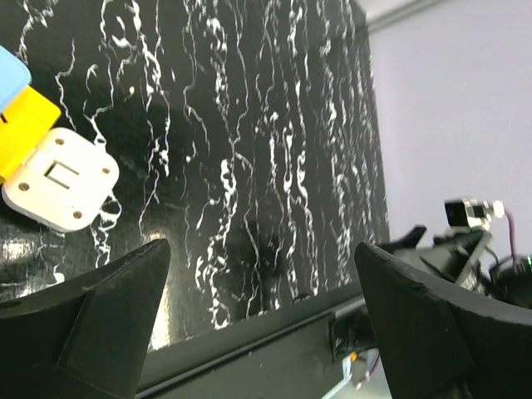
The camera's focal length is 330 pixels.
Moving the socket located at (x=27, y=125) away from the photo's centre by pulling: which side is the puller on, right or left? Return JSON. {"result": "left"}
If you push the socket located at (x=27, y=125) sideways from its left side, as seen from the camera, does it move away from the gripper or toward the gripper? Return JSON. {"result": "toward the gripper"}
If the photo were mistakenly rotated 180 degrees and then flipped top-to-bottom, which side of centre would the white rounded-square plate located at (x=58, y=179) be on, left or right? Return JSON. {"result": "right"}
